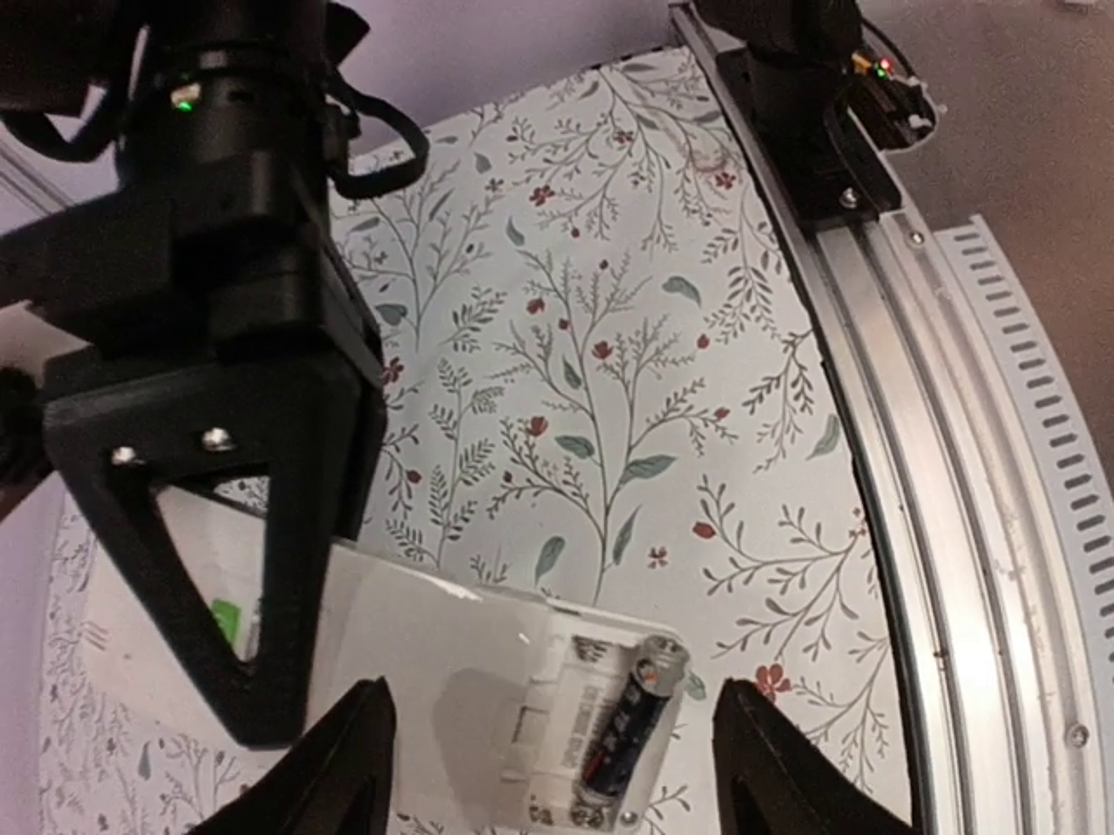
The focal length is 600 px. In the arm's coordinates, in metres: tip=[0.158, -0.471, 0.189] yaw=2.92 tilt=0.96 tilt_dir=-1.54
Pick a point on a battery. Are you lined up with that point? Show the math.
Battery: at (658, 670)
Going straight down, the gripper lands at: (591, 712)
Error right in the picture ≈ 0.016 m
Error up in the picture ≈ 0.008 m
Picture right, in the arm's axes = (cos(yaw), sin(yaw)) = (cos(2.92), sin(2.92)) = (-0.976, 0.220)
Picture up, in the arm's axes = (-sin(yaw), cos(yaw)) = (-0.220, -0.976)
Move = error right · picture right + error up · picture up = 0.016 · (-0.976, 0.220) + 0.008 · (-0.220, -0.976) = (-0.017, -0.004) m
New position = tip + move = (0.158, -0.471) + (-0.017, -0.004) = (0.141, -0.475) m
Length of the move = √((-0.017)² + (-0.004)²) = 0.017 m
Lined up (within 0.02 m)? 0.017 < 0.02, so yes
